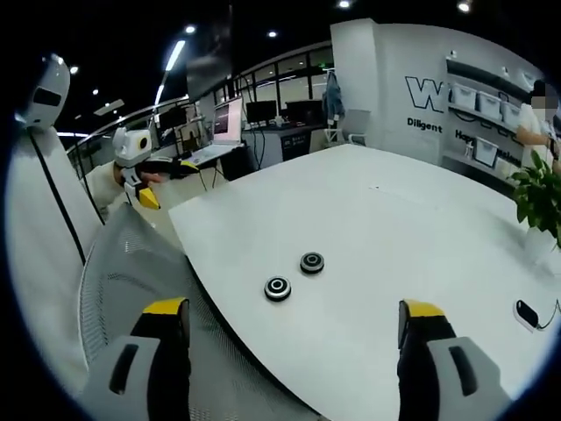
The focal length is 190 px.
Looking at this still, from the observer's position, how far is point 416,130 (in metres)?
1.888

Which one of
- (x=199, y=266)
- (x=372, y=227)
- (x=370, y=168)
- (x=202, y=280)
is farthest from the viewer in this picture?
(x=370, y=168)

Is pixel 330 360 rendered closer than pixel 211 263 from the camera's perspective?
Yes

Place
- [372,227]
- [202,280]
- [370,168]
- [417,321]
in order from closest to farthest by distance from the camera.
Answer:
[417,321] → [202,280] → [372,227] → [370,168]

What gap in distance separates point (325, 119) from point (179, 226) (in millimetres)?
2593

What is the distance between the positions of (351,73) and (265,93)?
9.630 ft

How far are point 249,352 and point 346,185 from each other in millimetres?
569

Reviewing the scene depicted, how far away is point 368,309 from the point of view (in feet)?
0.797

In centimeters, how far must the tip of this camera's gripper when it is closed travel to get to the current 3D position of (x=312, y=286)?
18.4

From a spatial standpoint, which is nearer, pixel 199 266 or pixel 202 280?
pixel 202 280

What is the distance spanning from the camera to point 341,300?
0.265 metres

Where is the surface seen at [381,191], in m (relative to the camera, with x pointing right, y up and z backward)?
(0.310, 0.080, -0.567)

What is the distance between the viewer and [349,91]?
2.084m

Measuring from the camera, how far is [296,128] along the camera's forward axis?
2241 mm

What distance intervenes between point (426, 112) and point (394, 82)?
1.937 ft

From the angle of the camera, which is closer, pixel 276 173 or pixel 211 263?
pixel 211 263

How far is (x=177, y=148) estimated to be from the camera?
11.315 ft

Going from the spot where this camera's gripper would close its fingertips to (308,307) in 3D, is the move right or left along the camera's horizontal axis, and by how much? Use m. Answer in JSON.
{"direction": "right", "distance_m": 0.025}

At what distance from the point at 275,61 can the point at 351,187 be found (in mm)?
4588

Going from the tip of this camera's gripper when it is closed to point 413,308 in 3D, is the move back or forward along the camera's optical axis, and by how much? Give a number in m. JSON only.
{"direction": "back", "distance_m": 0.045}

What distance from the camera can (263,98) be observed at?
4.230 meters

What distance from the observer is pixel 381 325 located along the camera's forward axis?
0.214 meters

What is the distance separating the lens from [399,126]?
2.027 m

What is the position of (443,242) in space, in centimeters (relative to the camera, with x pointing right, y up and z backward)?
(37.1, -6.5, -33.1)

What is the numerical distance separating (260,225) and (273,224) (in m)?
0.033

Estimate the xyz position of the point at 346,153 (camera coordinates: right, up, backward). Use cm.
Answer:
(33.0, 36.0, -99.5)

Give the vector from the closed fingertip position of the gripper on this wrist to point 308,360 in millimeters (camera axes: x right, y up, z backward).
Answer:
(20, -129, -62)
